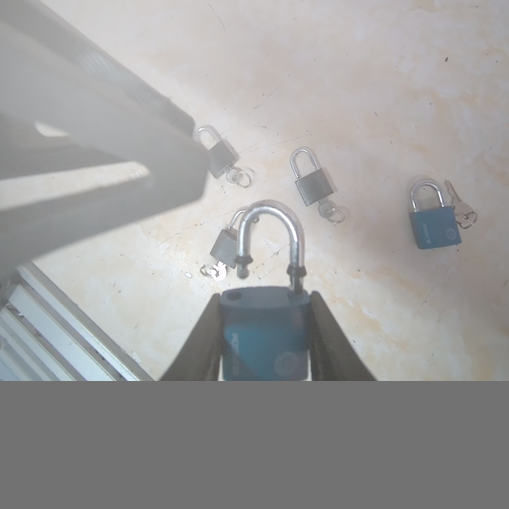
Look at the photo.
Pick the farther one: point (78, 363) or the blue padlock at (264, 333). point (78, 363)
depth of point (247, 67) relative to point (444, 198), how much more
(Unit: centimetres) roughly 5cm
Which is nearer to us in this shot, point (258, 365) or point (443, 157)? point (258, 365)
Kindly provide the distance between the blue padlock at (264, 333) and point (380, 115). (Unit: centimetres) roughly 24cm
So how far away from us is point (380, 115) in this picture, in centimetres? roughly 23cm
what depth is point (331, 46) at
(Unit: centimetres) roughly 25cm
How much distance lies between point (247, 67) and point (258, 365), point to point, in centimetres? roughly 27cm
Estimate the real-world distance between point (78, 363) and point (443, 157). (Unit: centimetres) roughly 45cm
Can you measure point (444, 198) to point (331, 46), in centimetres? roughly 20cm
